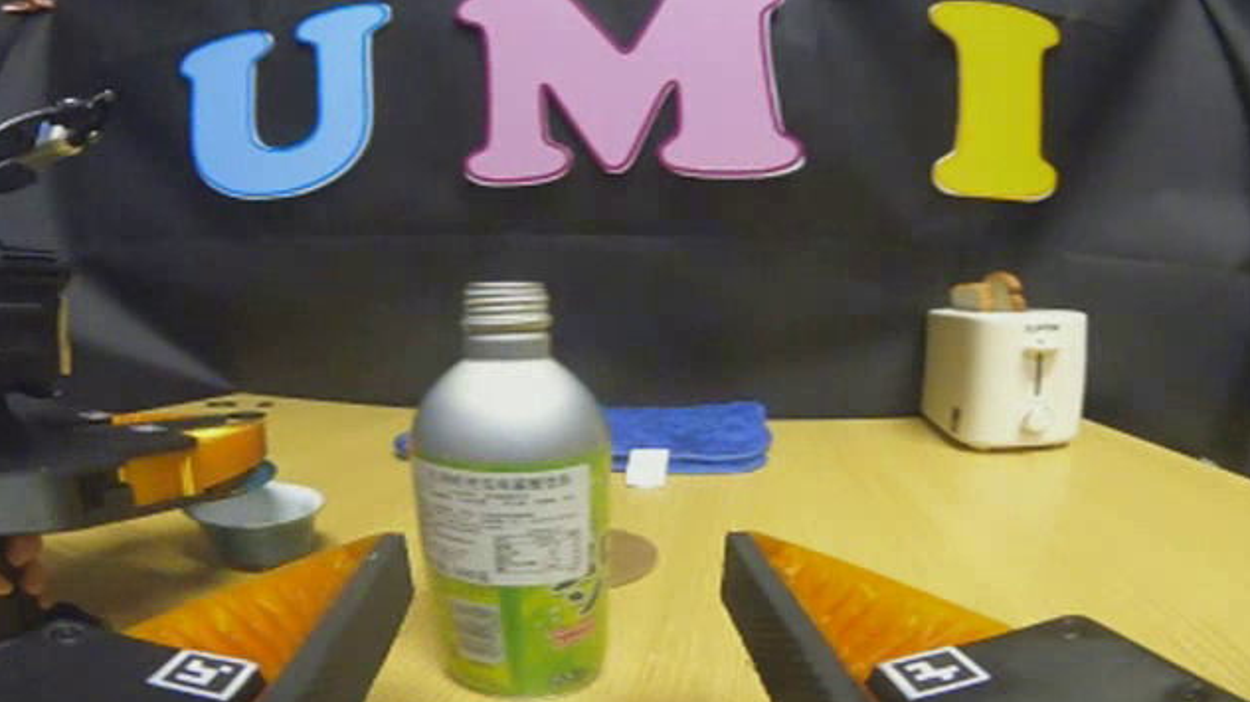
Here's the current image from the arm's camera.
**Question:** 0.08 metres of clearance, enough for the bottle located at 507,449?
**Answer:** Yes

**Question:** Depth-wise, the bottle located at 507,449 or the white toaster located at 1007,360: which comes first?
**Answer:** The bottle is the nearer one.

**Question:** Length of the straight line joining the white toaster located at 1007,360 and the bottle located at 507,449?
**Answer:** About 0.504 metres, straight-line.

